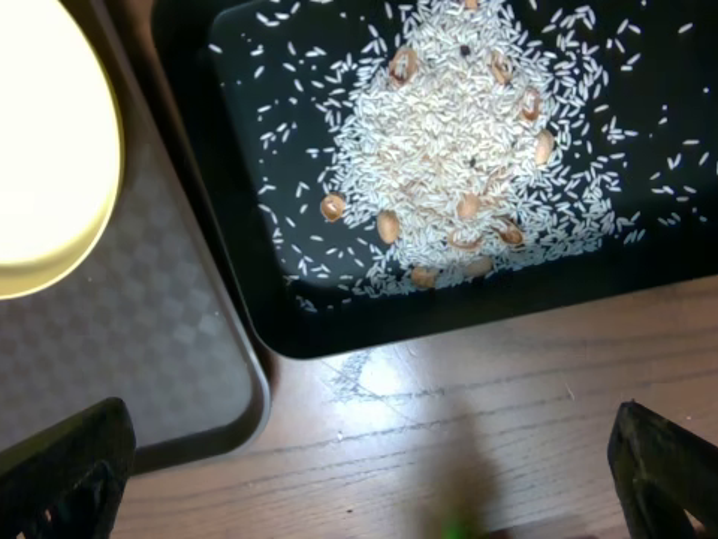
**Right or left: which way to slide the gripper toward the yellow plate at (8, 141)?**
left

**How far forward along the approach axis does the yellow plate at (8, 141) sit relative to the gripper's fingertips, in cm?**
about 19.6 cm

**Is it an upward or downward move in the gripper's image to point at the yellow plate at (8, 141)?**
up

